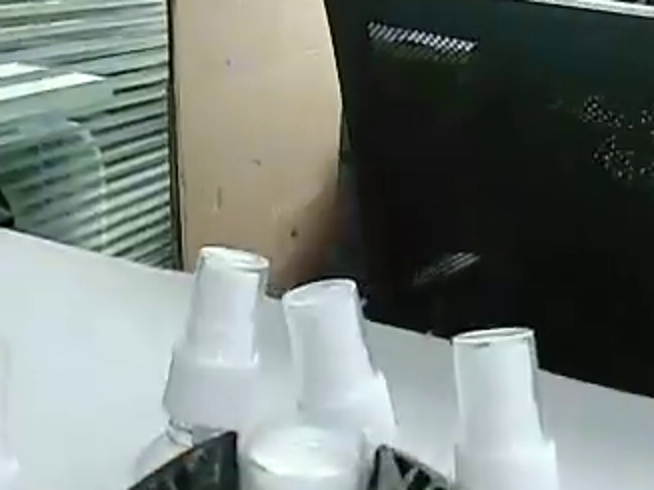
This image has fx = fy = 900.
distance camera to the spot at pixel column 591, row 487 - 39.7 centimetres.
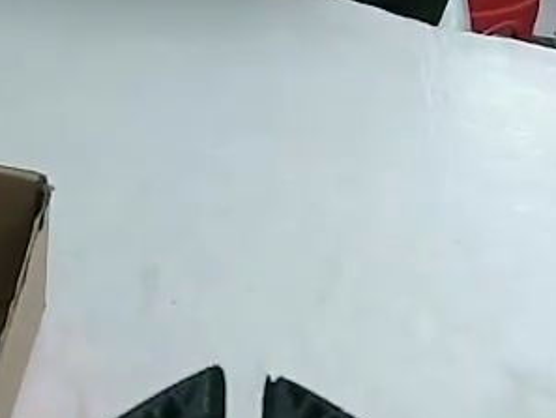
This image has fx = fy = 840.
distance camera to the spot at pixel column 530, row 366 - 27.8 centimetres.
